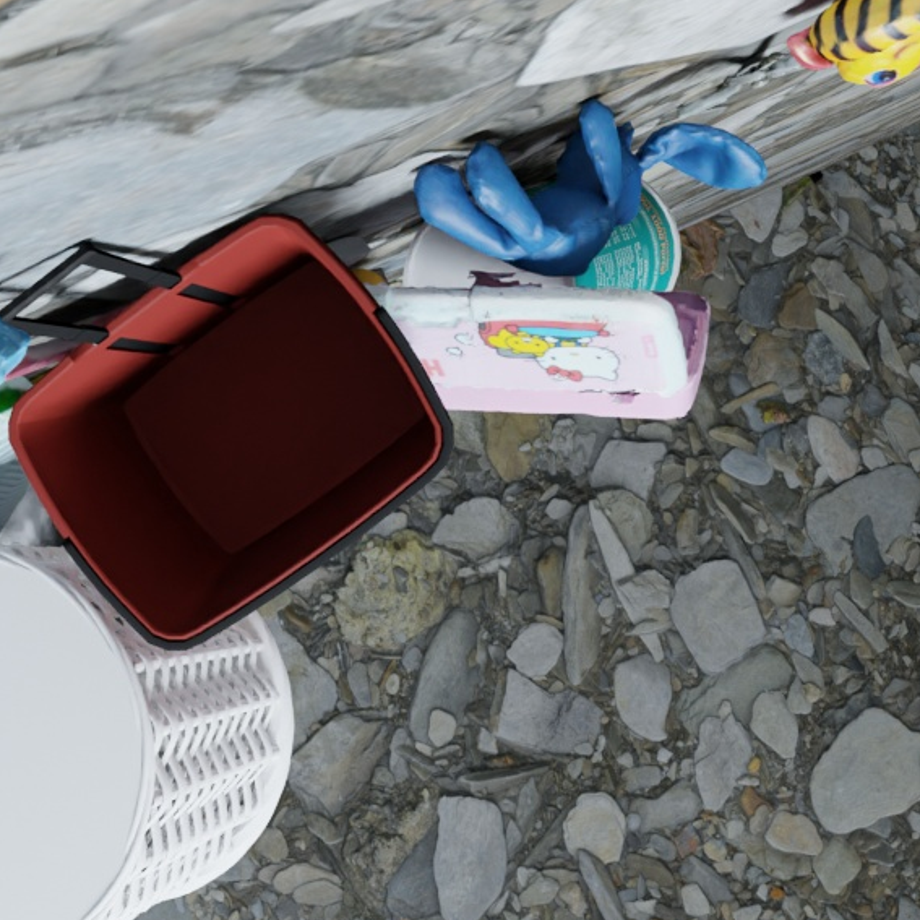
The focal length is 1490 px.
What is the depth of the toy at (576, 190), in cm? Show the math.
Edge pixels: (455, 239), (732, 133)
Actual size ≈ 12.8 cm
Size in pixels = √((732 - 455)² + (239 - 133)²) = 297 px
Depth = focal length × actual size / size in pixels = 1490 × 12.8 / 297 = 64.2 cm
